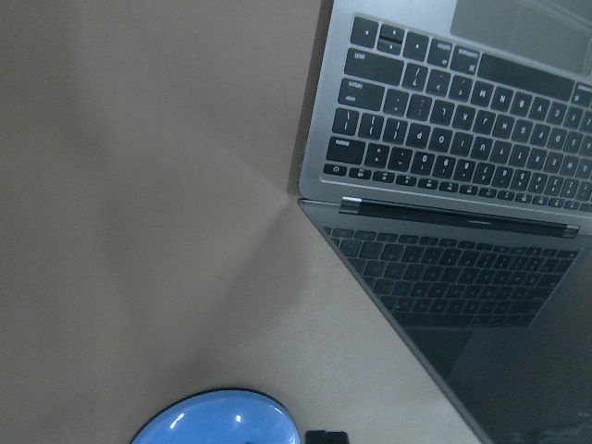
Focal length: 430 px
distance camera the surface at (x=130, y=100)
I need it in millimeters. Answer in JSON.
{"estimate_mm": 248}
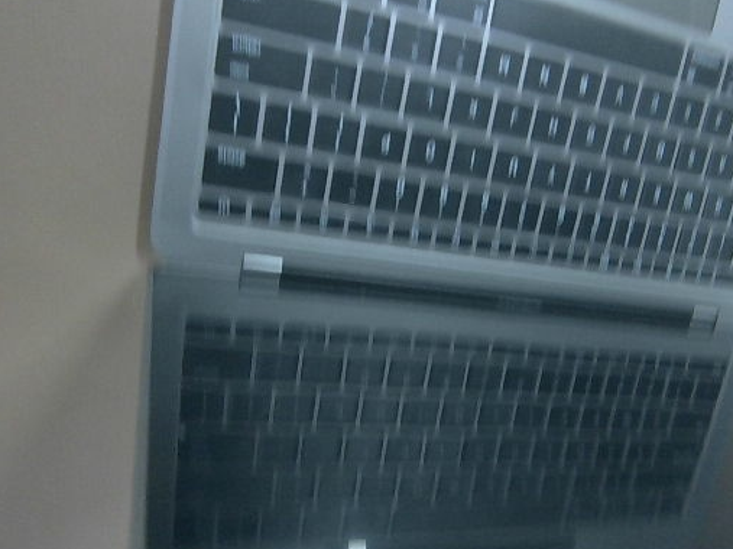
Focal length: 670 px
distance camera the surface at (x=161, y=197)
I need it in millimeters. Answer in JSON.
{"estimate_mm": 245}
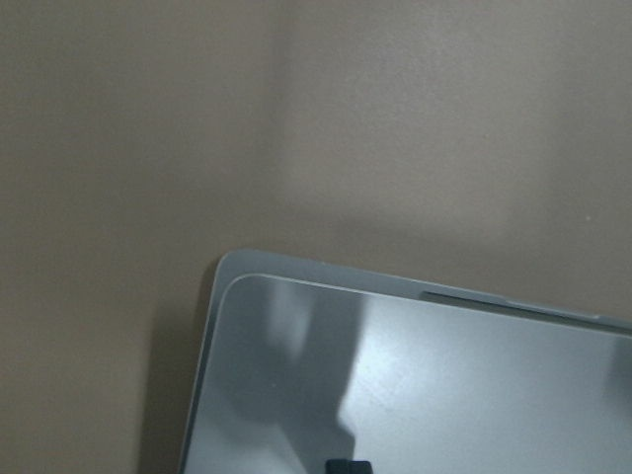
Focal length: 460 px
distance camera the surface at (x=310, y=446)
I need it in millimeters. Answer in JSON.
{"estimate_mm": 192}
